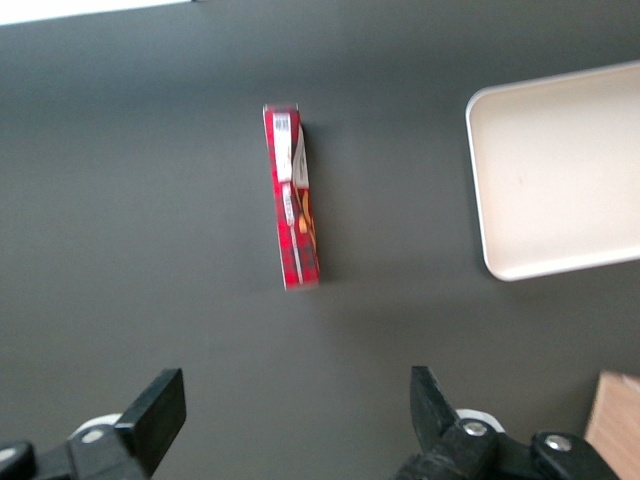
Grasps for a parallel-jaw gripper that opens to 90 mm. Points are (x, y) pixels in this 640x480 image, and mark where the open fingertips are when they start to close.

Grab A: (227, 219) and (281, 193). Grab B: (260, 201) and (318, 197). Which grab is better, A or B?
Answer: B

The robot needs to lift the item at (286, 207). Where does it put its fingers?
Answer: [[269, 202], [310, 197]]

